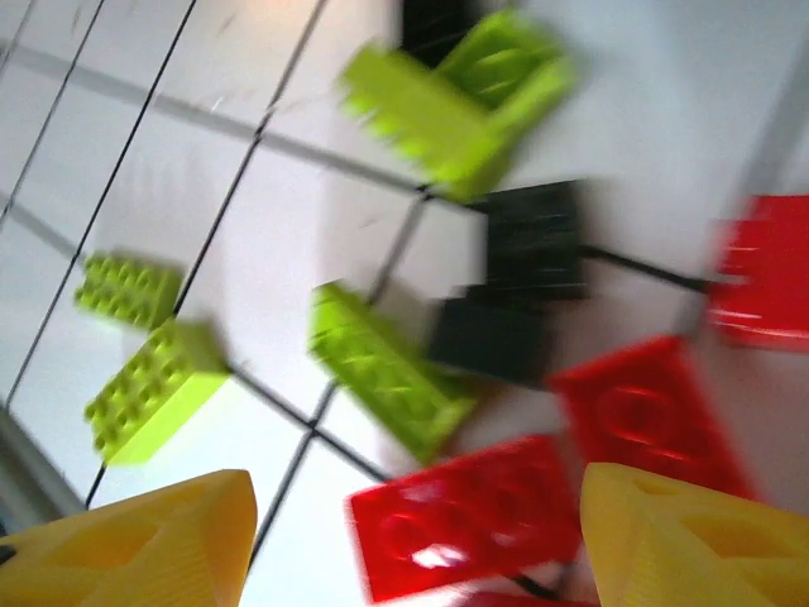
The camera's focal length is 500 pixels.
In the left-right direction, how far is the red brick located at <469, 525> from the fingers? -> right: 1.6 centimetres
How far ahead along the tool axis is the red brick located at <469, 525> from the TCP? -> around 3.0 centimetres
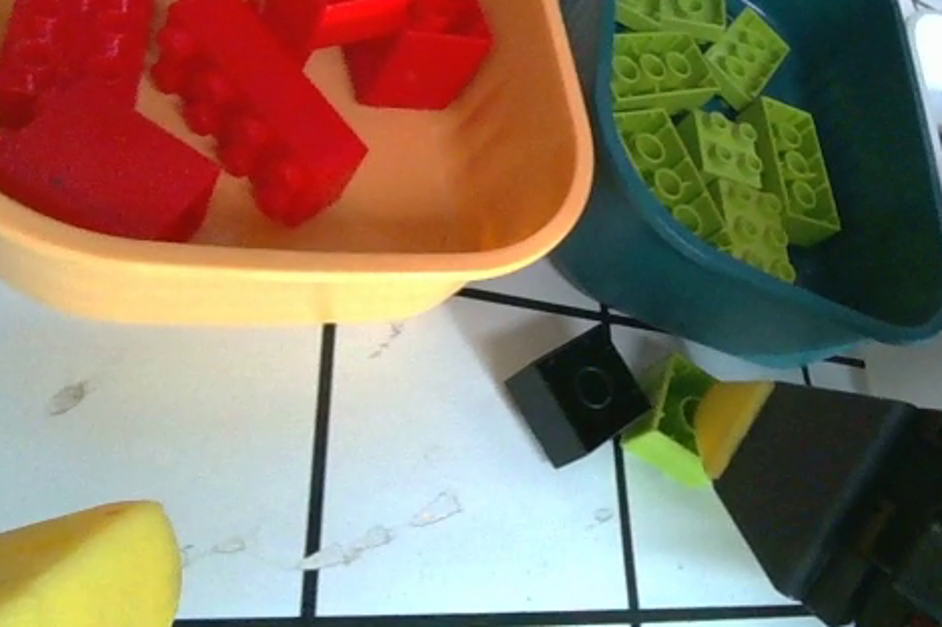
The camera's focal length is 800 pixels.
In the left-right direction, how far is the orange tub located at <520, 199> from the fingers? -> left: 1.3 centimetres
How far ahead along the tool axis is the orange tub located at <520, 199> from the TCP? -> around 15.5 centimetres
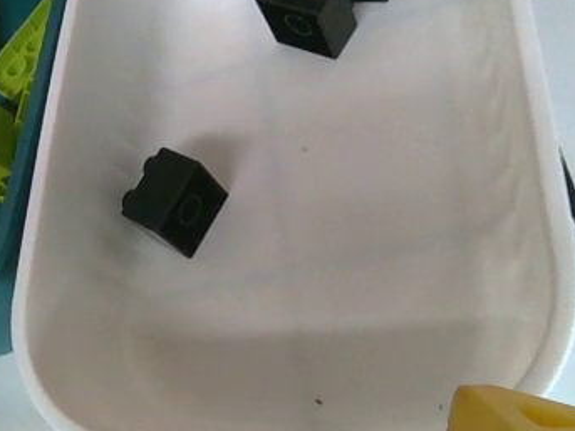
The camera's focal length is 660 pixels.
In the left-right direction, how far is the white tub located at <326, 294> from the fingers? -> right: 4.7 centimetres
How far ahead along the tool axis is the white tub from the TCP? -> around 12.9 centimetres
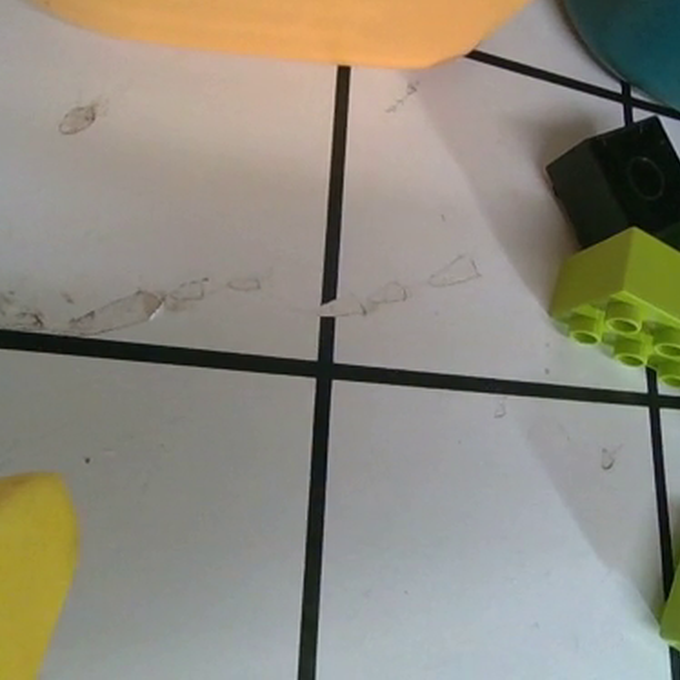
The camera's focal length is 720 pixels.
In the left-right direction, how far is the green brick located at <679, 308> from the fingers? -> right: 6.4 centimetres
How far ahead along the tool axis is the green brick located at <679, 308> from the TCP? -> around 8.6 centimetres
